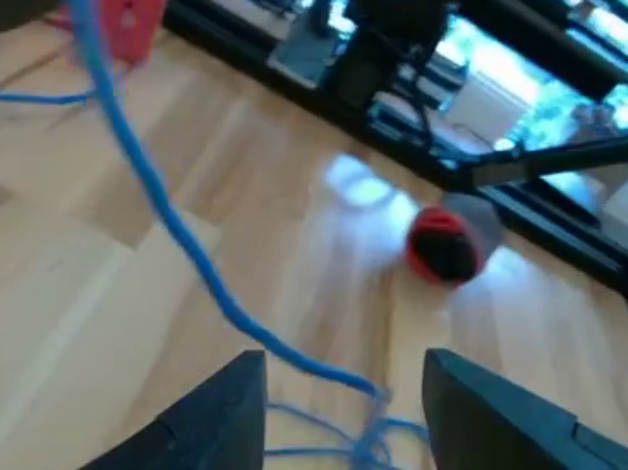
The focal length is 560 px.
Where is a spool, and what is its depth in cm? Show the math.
Location: (455, 234)
Opposite edges: (419, 214), (487, 262)
Size in the image = √((487 - 419)² + (262 - 214)²) = 83 px
Real size ≈ 5.9 cm
Distance from the camera = focal length · real size / size in the image = 560 · 5.9 / 83 = 39.8 cm
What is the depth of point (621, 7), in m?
2.973
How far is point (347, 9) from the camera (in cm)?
50.7
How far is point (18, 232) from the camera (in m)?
0.288
